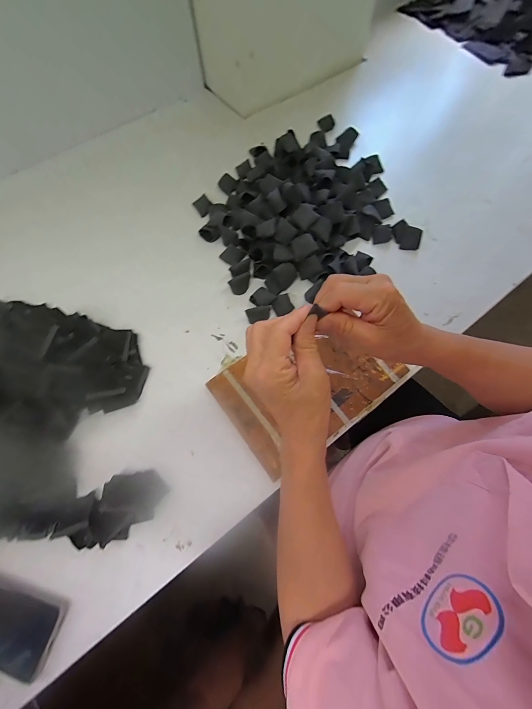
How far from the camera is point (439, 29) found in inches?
31.78

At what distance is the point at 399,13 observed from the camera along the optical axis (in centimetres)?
84.5

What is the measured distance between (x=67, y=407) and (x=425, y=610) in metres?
0.46

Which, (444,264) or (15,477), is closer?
(15,477)

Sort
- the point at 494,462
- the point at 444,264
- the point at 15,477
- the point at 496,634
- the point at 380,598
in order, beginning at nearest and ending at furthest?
the point at 496,634, the point at 380,598, the point at 494,462, the point at 15,477, the point at 444,264

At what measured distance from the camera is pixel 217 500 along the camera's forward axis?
1.347 feet

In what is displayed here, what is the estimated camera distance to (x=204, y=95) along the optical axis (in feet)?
2.41

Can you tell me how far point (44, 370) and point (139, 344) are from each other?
0.444 ft

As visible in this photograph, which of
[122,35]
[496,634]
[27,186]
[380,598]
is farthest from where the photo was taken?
[27,186]

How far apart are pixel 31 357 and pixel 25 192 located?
64.0cm

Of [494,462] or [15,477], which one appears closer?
[494,462]

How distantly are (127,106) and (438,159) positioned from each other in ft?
3.62

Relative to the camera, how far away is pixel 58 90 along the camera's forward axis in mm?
674

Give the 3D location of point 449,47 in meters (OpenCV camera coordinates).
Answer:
(0.507, -0.850, 0.802)

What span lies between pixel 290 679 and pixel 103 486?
0.992ft

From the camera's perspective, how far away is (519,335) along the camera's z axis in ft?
5.04

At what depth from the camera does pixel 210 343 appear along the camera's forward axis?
0.49 metres

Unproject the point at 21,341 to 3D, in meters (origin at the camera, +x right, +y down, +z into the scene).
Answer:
(-0.327, -0.017, 0.387)

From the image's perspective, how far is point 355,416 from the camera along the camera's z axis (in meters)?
0.44

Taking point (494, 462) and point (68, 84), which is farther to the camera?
point (68, 84)

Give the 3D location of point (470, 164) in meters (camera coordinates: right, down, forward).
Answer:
(0.799, -0.740, 1.128)

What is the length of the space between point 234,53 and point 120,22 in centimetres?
23.8

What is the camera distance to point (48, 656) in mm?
338
